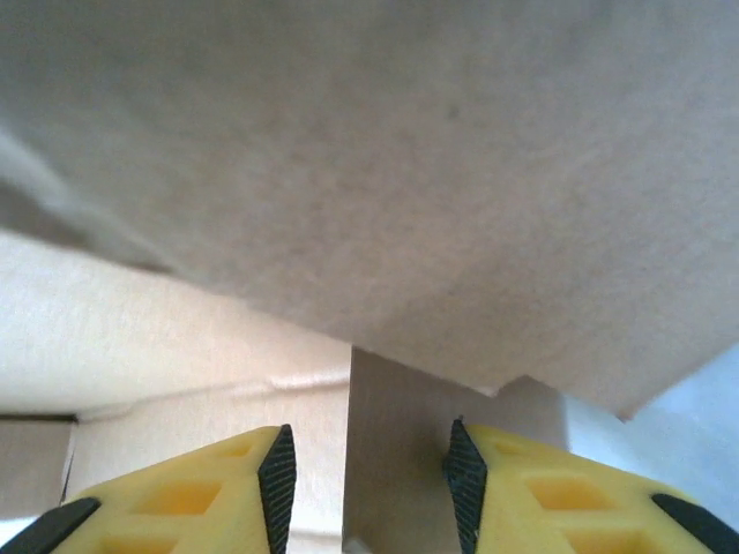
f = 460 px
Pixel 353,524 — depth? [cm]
It's roughly 9 cm from the lens.
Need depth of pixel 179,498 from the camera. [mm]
I'd say 70 mm.
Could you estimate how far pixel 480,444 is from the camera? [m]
The depth is 0.08 m.
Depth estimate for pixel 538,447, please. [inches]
Estimated at 3 in.
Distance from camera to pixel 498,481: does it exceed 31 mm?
Yep
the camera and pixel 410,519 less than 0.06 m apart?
Nope
